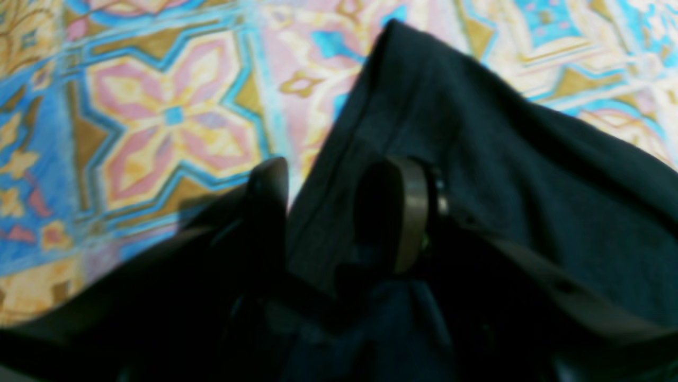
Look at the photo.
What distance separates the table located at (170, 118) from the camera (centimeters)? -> 12.3
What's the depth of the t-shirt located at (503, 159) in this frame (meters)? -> 0.124
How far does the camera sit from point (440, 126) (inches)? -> 4.9
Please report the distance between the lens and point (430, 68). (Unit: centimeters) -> 12.9
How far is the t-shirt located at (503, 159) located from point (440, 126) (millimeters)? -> 31
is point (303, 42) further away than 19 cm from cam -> no
